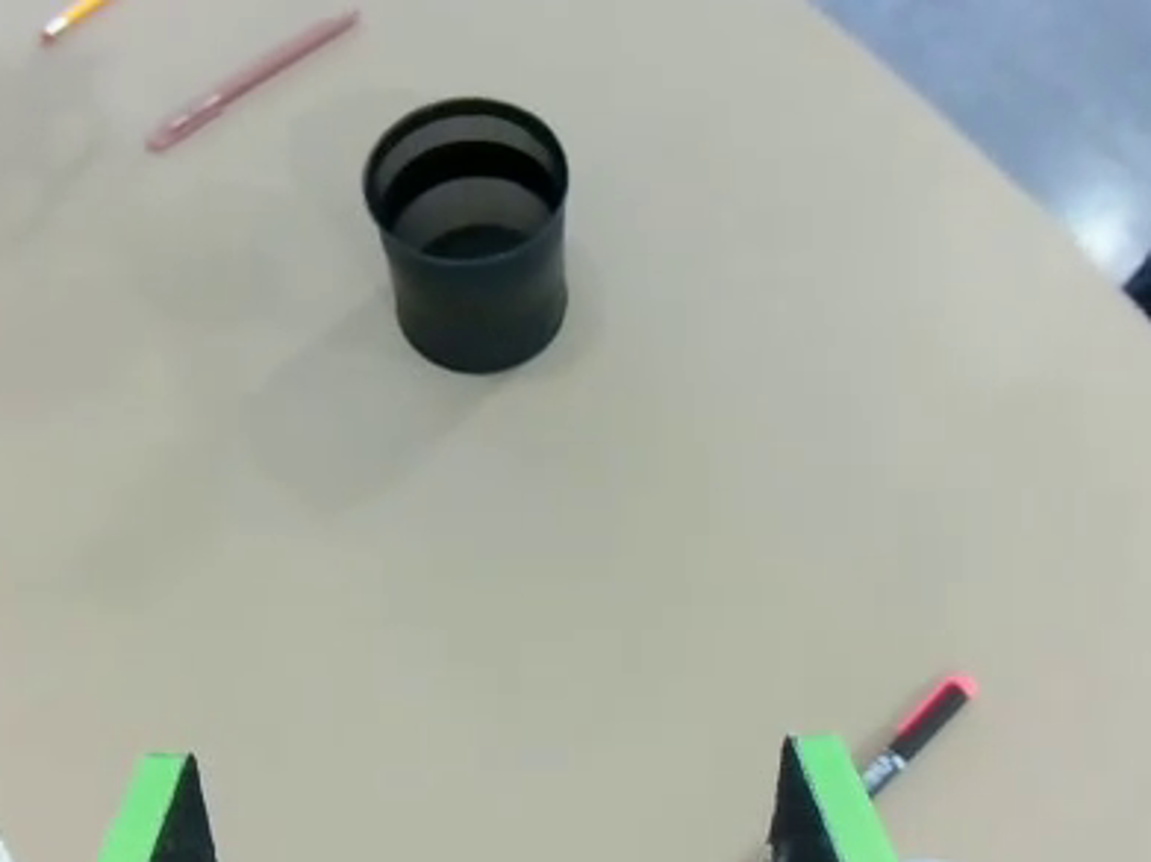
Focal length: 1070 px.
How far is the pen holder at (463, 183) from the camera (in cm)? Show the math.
Actual span ≈ 12.3 cm
Edge pixels: (466, 98), (466, 372)
Span in pixels = 372 - 98 = 274 px
Distance = focal length · actual span / span in pixels = 1070 · 12.3 / 274 = 48.0 cm
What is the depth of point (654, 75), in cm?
55.2
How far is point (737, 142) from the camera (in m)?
0.533
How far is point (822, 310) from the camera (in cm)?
49.5
